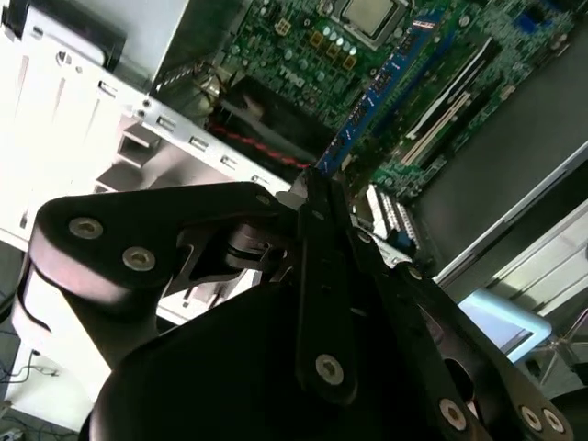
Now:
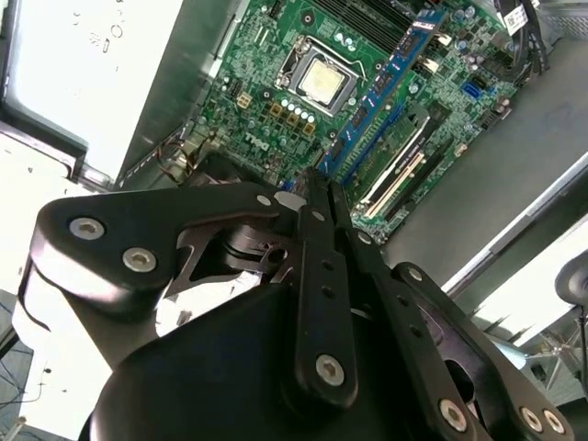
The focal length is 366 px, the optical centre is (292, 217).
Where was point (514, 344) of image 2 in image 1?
[539, 313]
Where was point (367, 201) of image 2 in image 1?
[413, 136]
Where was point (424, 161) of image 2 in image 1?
[468, 103]
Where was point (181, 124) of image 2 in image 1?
[213, 52]
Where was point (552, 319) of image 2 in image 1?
[579, 288]
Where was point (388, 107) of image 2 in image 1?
[436, 40]
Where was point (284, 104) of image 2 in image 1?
[325, 33]
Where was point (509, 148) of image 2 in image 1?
[571, 79]
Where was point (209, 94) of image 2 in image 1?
[245, 20]
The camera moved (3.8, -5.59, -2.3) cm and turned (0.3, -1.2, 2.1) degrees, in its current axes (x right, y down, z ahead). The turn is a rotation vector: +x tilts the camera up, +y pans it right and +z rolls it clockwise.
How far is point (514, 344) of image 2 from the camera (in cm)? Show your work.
Same point in image 1: (539, 313)
Lens distortion: small
Without the rotation = (539, 313) rotated by (-0.3, 1.2, -2.1) degrees = (554, 307)
Parallax in x = 554 − 514 = 40 px
Pixels from centre = 554 − 292 = 262 px
Depth = (focal length × move right − pixels from centre × move ahead) ÷ parallax = (366 × 3.8 − 262 × (-2.3)) ÷ 40 = (1390.8 − (-602.6)) ÷ 40 = 1993.4 ÷ 40 = 49.8 cm
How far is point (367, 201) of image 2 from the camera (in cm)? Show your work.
Same point in image 1: (413, 136)
Lens distortion: small
Without the rotation = (413, 136) rotated by (-0.3, 1.2, -2.1) degrees = (418, 133)
Parallax in y = 133 − 201 = -68 px
Pixels from centre = 133 − 217 = -84 px
Depth = (focal length × move down − pixels from centre × move ahead) ÷ parallax = (366 × (-5.59) − (-84) × (-2.3)) ÷ (-68) = (-2045.94 − 193.2) ÷ (-68) = -2239.14 ÷ (-68) = 32.9 cm
